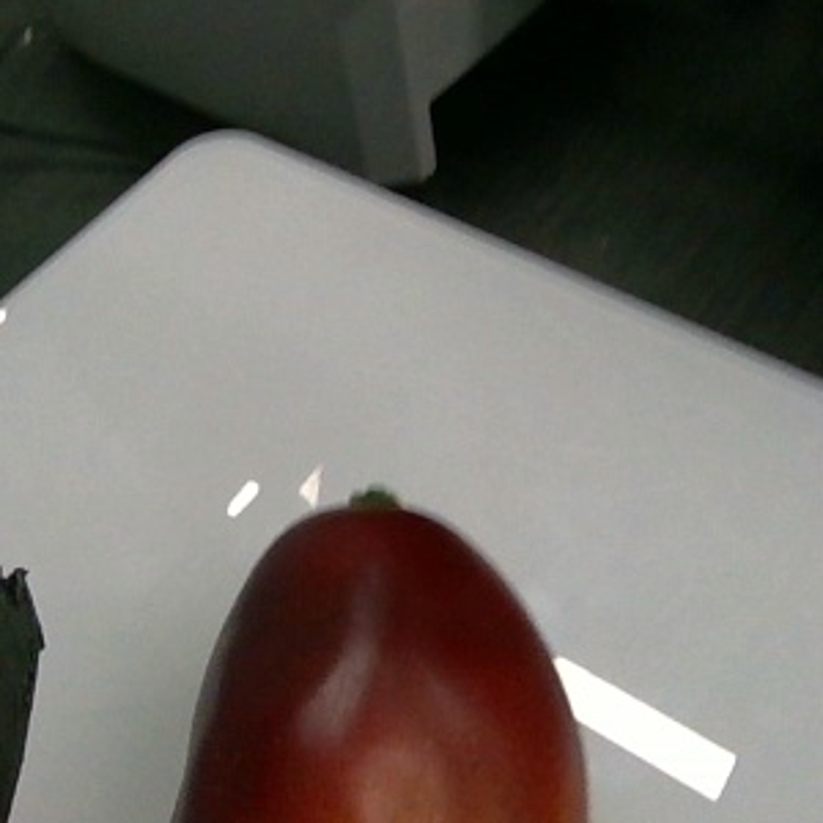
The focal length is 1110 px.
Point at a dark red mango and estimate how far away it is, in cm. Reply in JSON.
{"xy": [385, 794], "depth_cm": 15.1}
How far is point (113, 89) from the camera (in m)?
0.47
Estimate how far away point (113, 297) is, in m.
0.30
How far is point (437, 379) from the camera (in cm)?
27.3
